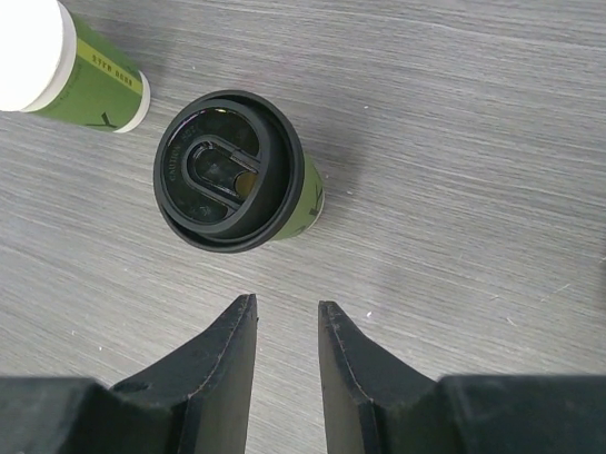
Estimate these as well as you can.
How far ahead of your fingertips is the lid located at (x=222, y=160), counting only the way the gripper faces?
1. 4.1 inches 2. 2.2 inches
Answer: 1
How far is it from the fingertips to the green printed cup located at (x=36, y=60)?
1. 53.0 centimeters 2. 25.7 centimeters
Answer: 2
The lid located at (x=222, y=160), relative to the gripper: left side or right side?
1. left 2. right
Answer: 1
